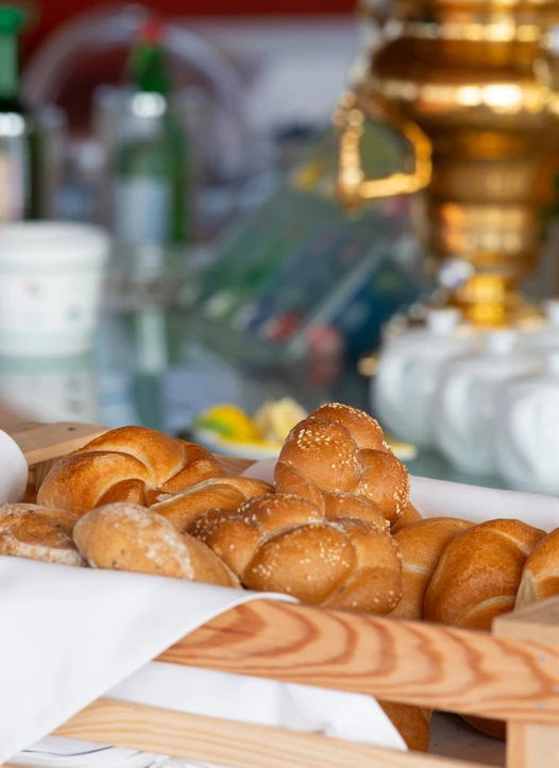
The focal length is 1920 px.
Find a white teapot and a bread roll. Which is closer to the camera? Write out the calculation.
White teapot: at (477, 400), depth ≈ 144.3 cm
Bread roll: at (307, 551), depth ≈ 92.6 cm
Comparison: 92.6 < 144.3
Closer to the camera: bread roll
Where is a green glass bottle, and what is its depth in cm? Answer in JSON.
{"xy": [151, 158], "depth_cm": 233.5}
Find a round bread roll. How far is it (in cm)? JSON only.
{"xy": [480, 583], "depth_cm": 96.0}
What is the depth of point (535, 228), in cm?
175.3
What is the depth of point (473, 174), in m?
1.70
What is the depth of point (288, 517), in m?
0.95
